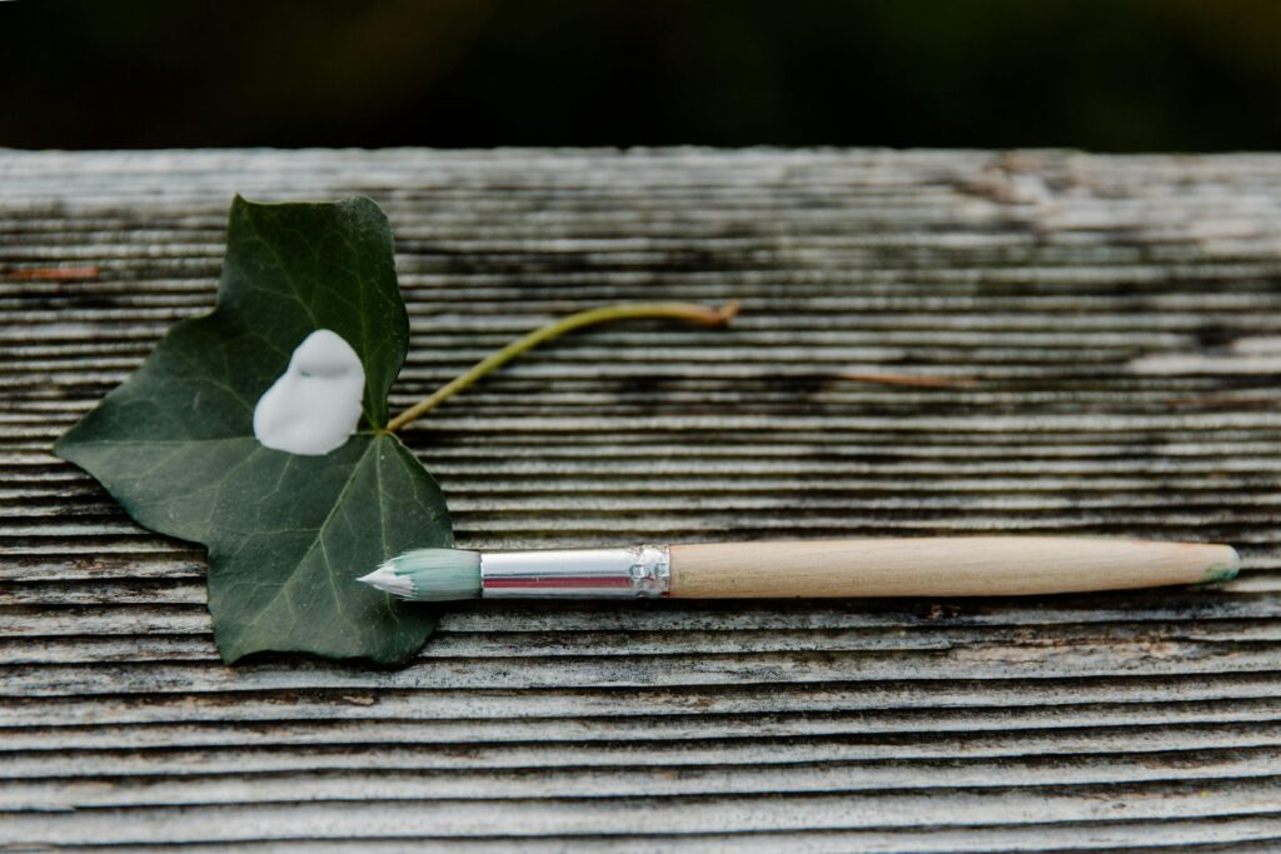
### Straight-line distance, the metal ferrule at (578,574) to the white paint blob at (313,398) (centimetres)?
Around 5.8 centimetres, point to point.

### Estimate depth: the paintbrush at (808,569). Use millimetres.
Roughly 249 millimetres.

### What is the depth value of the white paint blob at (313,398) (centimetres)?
I'd say 25.7 centimetres.

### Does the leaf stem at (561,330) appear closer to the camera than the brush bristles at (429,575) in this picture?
No

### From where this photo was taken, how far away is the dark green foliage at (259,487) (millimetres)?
I'd estimate 252 millimetres.

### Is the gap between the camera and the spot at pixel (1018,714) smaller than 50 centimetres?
Yes

